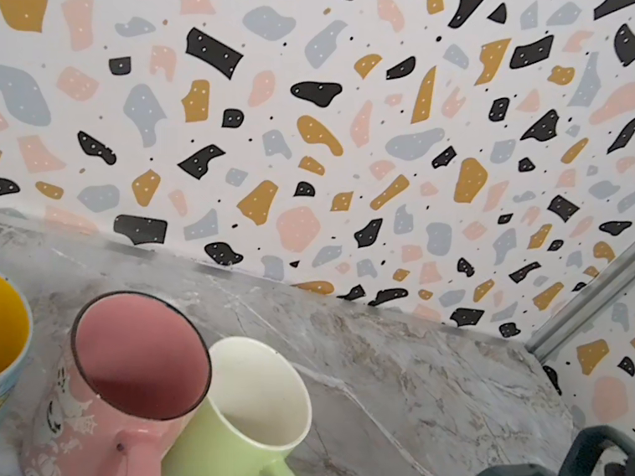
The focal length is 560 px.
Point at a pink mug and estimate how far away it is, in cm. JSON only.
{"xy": [132, 373], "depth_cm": 38.3}
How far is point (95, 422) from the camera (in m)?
0.305
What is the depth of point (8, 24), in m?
0.442
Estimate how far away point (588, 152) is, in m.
0.674
